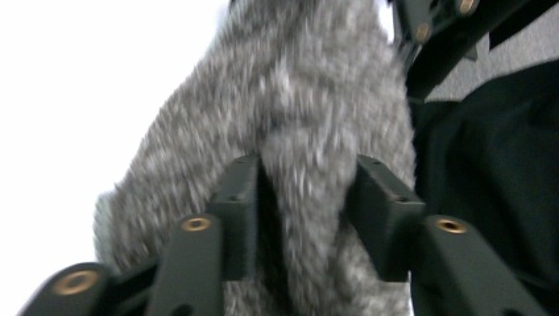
**Question:** I want the one farther from the camera, the spot at pixel column 153, row 32 or the spot at pixel column 537, row 124.
**Answer:** The spot at pixel column 537, row 124

**Question:** I need to know: is the spot at pixel column 454, row 137 over 0.14 metres from the camera? Reply YES or NO.
**Answer:** YES

**Question:** How far back from the lens is the spot at pixel column 28, row 74 (m)? A rough figure will do.
**Answer:** 0.15 metres

**Question:** What's the camera depth reading for the spot at pixel column 520, row 260 (m)? A rough figure will do.
**Answer:** 0.22 metres

